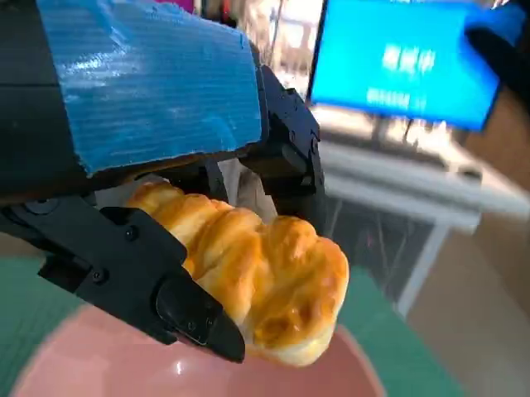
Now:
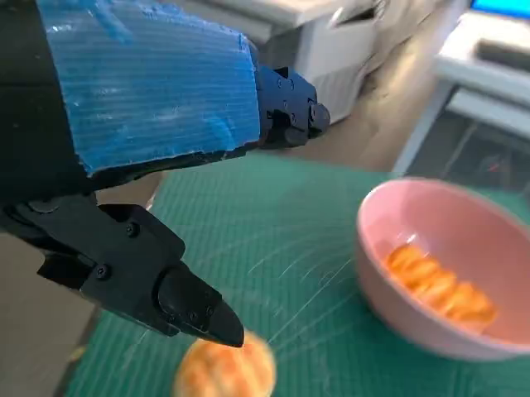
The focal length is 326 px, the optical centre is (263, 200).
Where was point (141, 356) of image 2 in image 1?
out of view
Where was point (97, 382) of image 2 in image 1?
out of view
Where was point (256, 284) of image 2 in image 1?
out of view
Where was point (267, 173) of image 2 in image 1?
[18, 297]
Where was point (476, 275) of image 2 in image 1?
out of view
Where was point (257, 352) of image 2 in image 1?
out of view
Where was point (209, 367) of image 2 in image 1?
out of view
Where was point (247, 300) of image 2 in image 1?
out of view
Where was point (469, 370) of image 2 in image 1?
out of view
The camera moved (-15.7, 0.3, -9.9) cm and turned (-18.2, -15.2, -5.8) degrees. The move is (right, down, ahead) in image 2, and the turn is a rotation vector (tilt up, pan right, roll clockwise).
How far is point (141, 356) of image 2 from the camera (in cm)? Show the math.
Match in image 1: out of view, so can't triangulate
Estimated depth ≈ 27.4 cm
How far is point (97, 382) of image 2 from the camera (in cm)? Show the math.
Match in image 1: out of view, so can't triangulate
Estimated depth ≈ 25.5 cm
